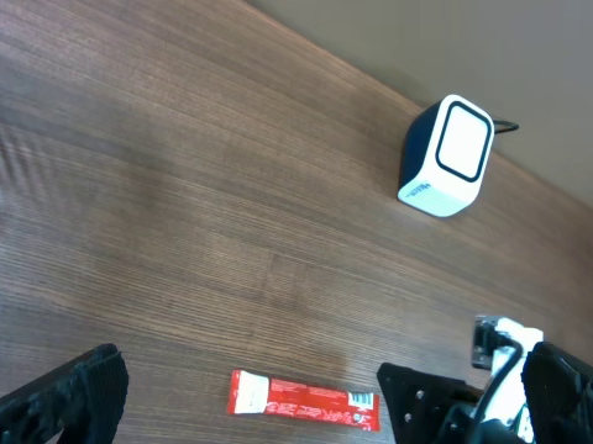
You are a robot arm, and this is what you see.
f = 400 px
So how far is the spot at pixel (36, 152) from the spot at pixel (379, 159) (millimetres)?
352 millimetres.
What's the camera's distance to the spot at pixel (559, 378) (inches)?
3.0 inches.
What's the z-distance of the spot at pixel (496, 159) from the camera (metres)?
0.603 metres.
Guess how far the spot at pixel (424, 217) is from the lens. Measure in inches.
19.7 inches.
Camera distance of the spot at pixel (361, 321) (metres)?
0.418 metres.
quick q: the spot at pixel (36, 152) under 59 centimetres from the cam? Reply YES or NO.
YES.
